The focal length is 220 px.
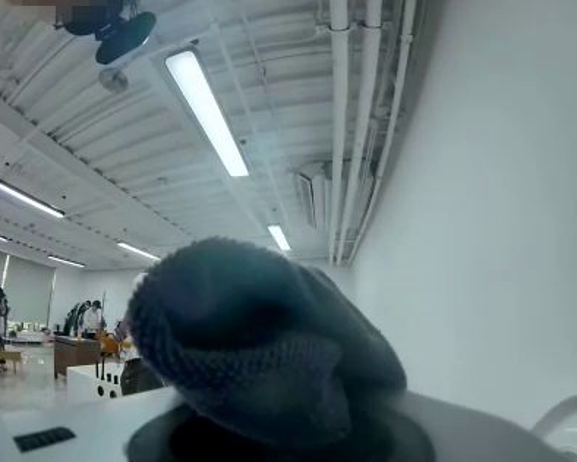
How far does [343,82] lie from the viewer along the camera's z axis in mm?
1172

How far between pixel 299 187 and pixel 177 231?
2.621 m

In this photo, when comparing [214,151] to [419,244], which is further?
[214,151]

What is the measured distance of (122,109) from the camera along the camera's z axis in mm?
1551

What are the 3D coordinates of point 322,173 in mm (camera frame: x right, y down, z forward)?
(345, -579, 2235)

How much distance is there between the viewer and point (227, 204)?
318.1cm

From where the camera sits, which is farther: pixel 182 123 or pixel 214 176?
pixel 214 176

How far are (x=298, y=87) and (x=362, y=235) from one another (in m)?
2.281

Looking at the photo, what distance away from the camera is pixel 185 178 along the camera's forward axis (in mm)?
2551

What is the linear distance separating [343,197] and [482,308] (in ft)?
6.348

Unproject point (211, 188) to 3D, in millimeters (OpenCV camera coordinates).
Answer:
(-984, -563, 2797)

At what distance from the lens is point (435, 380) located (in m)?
0.965

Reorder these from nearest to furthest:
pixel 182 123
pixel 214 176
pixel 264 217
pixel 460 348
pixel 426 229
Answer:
pixel 460 348
pixel 426 229
pixel 182 123
pixel 214 176
pixel 264 217

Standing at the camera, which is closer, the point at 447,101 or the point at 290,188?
the point at 447,101

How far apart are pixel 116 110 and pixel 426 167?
2399 millimetres

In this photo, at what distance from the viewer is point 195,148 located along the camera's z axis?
2128 millimetres

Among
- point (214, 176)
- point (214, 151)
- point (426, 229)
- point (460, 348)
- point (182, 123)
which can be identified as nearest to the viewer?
point (460, 348)

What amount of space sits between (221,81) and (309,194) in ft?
4.691

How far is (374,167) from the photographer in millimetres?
2076

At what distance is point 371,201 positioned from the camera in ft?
7.514

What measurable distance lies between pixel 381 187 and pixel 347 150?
19.76 inches

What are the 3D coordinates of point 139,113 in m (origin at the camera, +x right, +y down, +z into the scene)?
(-1.258, -1.050, 1.634)

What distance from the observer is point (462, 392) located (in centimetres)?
70.0
